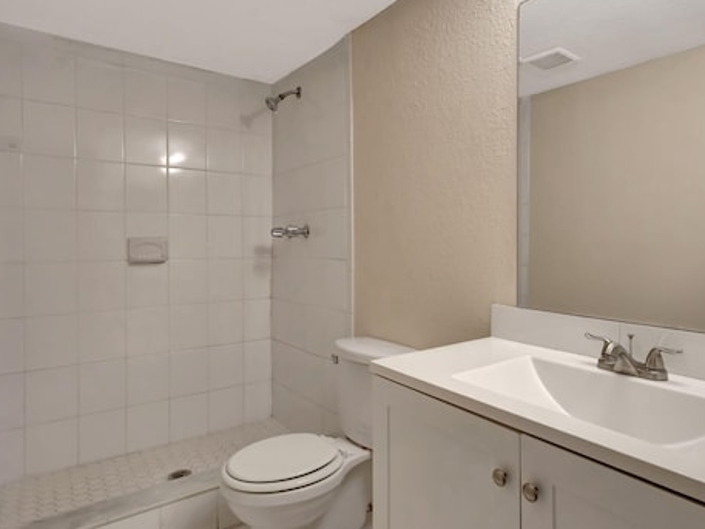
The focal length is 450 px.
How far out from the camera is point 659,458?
540mm

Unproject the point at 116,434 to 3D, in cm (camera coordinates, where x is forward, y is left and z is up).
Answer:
(234, 113, -82)

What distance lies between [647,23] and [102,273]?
2390 millimetres

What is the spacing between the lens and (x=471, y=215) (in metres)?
1.41

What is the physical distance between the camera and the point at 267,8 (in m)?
1.80

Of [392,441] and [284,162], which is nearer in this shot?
[392,441]

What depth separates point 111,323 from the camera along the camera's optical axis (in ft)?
7.65

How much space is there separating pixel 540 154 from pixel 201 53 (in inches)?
71.3

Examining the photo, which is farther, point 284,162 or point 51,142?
point 284,162

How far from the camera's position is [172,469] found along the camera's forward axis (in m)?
2.19

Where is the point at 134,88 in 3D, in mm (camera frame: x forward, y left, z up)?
(2322, 1063, 876)

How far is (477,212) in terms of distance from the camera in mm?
1388

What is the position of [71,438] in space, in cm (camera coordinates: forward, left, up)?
(225, 128, -80)

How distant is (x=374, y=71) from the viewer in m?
1.84

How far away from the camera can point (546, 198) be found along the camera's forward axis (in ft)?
3.93

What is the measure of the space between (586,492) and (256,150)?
7.98 ft

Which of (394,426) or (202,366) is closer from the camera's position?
(394,426)

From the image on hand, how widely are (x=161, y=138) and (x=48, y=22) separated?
615mm

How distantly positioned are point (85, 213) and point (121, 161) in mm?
299

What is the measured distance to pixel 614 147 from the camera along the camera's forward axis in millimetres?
1046

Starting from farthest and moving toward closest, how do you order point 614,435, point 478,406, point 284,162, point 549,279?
point 284,162 → point 549,279 → point 478,406 → point 614,435

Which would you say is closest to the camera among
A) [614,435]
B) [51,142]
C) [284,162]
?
[614,435]

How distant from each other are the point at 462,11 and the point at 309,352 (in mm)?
1689
